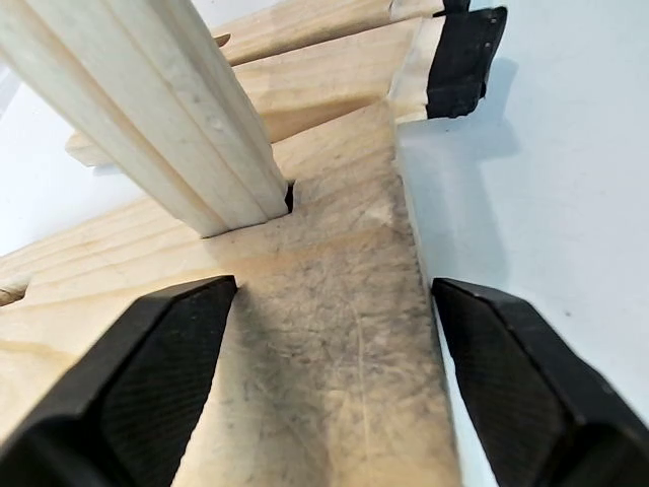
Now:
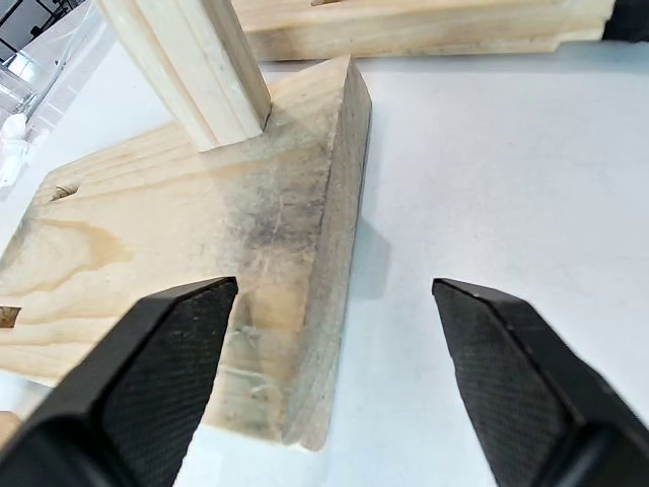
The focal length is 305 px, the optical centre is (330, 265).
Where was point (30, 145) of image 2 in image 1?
out of view
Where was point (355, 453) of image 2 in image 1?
out of view
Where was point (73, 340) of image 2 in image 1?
out of view
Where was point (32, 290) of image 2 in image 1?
out of view
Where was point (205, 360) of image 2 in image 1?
on the gripper
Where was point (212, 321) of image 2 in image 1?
on the gripper
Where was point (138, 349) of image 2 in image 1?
on the gripper
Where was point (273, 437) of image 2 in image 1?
out of view
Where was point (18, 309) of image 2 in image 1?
out of view
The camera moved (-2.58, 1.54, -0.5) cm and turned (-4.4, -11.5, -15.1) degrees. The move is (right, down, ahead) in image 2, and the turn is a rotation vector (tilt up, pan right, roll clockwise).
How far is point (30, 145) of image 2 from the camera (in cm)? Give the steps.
Same point in image 1: out of view, so can't triangulate
Depth ≈ 40.0 cm
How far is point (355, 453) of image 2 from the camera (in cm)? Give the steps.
Same point in image 1: out of view, so can't triangulate
Depth ≈ 10.6 cm
